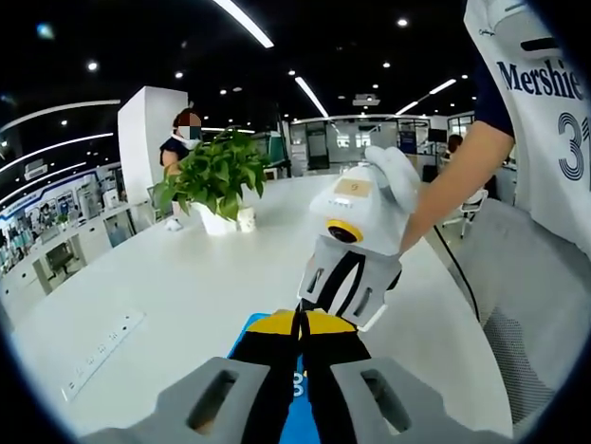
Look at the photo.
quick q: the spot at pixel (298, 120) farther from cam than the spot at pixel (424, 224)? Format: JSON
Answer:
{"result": true}
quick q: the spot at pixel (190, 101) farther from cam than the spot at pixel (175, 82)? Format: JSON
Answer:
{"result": true}
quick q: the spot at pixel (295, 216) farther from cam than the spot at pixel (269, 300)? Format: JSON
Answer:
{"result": true}
